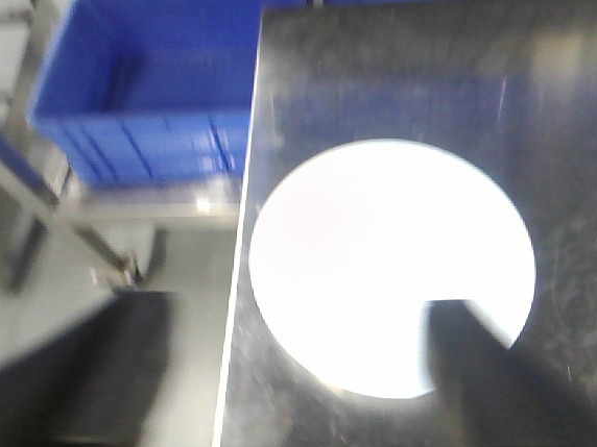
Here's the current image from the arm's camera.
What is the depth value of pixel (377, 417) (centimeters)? Roughly 31cm from the viewpoint.
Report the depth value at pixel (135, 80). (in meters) Roughly 1.03m.
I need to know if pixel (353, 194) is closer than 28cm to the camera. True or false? false
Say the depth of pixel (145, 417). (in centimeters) It's roughly 10cm from the lens.
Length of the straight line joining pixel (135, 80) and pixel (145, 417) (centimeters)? 104cm or so.
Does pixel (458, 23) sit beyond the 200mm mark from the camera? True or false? true
